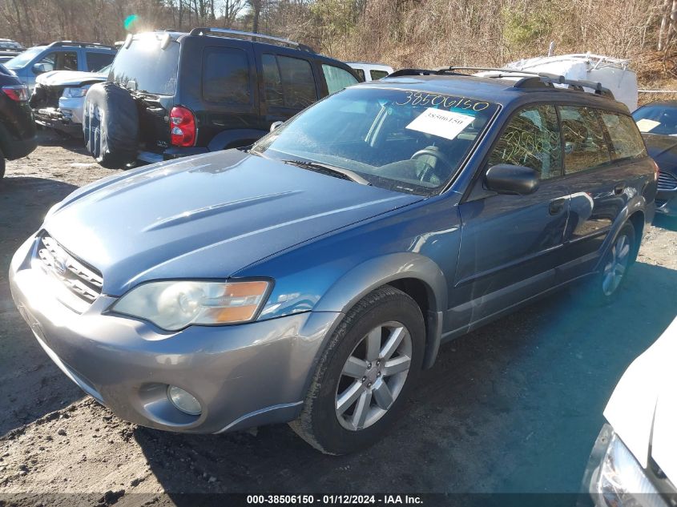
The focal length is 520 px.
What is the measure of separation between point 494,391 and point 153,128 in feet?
13.8

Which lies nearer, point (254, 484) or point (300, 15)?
point (254, 484)

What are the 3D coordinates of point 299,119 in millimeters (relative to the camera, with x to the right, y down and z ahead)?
(-288, -982, 3793)

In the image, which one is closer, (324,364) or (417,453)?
(324,364)

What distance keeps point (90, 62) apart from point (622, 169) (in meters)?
11.0

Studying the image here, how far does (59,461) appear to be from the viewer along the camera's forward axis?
7.65 feet

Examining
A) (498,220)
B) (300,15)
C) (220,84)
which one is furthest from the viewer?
(300,15)

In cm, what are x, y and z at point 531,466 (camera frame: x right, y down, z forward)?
(96, 106, 256)

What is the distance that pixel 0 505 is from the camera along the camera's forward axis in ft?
6.83

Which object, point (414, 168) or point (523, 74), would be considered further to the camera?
point (523, 74)

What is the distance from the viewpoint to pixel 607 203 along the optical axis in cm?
393

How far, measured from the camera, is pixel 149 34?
18.8 ft

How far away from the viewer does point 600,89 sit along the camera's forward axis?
14.0ft

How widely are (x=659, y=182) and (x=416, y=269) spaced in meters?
6.12

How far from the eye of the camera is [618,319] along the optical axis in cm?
429

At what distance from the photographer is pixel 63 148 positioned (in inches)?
362

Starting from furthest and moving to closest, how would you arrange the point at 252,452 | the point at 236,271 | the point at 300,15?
1. the point at 300,15
2. the point at 252,452
3. the point at 236,271

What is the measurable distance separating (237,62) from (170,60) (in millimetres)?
745

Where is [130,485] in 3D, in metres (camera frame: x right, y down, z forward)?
(-0.89, 1.00, 2.22)

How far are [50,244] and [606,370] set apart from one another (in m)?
3.47

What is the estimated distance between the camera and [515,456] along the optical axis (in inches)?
103

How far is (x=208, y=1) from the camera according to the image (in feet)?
131

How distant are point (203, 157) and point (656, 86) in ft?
52.1
